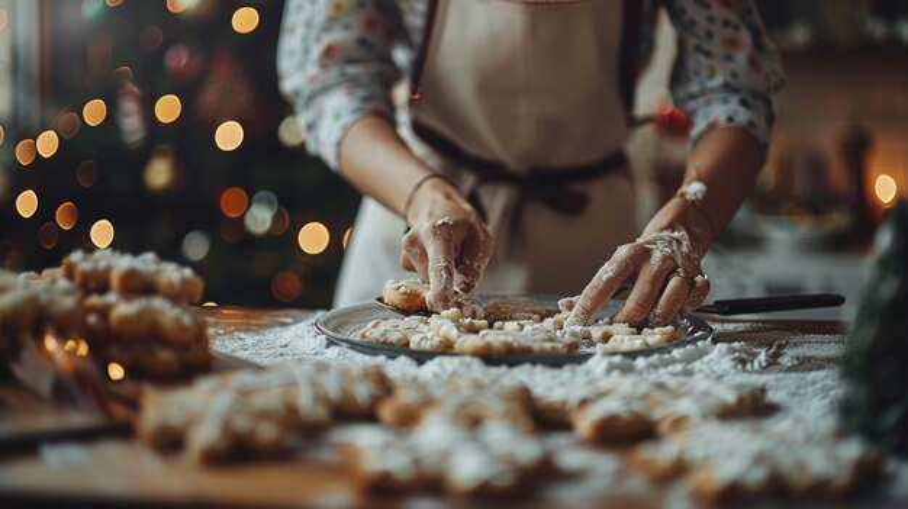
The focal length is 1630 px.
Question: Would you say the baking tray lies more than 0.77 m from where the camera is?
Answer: Yes

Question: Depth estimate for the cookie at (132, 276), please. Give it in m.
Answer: It's 0.96 m away.

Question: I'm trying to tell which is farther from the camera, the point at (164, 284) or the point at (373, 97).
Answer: The point at (373, 97).

